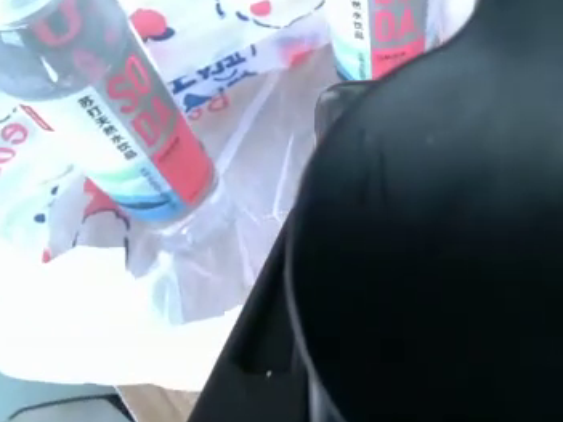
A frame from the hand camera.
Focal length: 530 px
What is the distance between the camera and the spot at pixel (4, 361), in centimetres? Approximately 25.9 cm.
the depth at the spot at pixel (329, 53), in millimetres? 383 mm, roughly.
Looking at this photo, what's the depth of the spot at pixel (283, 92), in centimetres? Estimated at 37.9 cm.
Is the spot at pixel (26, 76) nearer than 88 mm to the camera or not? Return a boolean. False
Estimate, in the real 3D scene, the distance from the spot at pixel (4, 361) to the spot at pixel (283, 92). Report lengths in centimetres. It comes to 23.3 cm.
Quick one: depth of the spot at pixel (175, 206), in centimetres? That's 29.4 cm.
